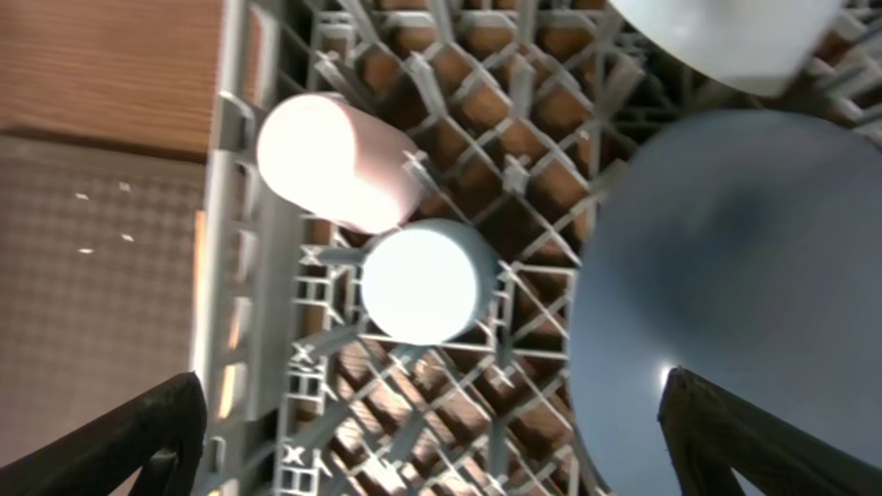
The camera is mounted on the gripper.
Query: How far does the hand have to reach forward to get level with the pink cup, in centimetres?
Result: 15.2
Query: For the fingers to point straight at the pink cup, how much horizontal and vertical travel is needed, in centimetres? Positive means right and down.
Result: -5.3, -2.1
